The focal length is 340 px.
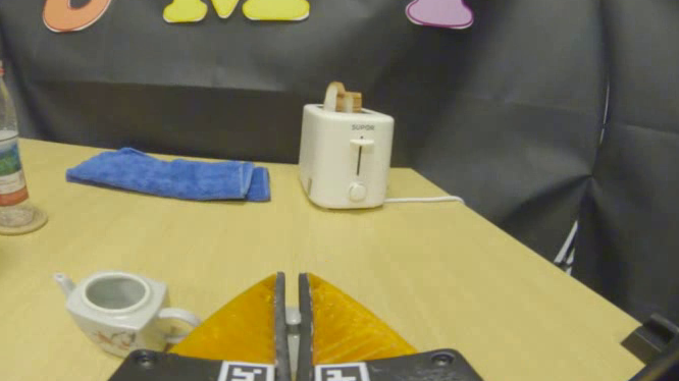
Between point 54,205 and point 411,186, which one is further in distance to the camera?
point 411,186

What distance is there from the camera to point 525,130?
25.18 inches

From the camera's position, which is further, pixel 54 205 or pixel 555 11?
pixel 555 11

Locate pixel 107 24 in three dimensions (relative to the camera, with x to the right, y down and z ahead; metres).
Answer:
(-0.524, -0.426, 0.549)

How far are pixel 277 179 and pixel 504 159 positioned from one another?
0.49 m

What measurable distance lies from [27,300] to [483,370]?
1.172 feet

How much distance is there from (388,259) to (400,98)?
17.03 inches

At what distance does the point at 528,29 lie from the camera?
54.3 cm

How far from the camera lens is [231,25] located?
588mm

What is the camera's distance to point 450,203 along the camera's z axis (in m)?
0.58

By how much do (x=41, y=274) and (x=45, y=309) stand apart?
0.06m

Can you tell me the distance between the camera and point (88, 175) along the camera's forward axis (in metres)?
0.44

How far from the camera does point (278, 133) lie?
691 millimetres

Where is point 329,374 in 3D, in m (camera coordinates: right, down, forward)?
(0.000, 0.054, 0.075)

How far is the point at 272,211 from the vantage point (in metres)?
0.48

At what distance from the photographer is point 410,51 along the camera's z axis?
61.4 centimetres

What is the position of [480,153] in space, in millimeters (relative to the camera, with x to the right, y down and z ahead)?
(315, -85, 697)

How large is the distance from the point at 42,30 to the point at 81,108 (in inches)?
11.24

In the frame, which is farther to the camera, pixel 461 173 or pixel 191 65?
pixel 461 173

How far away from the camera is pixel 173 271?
0.944ft

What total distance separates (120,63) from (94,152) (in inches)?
9.54
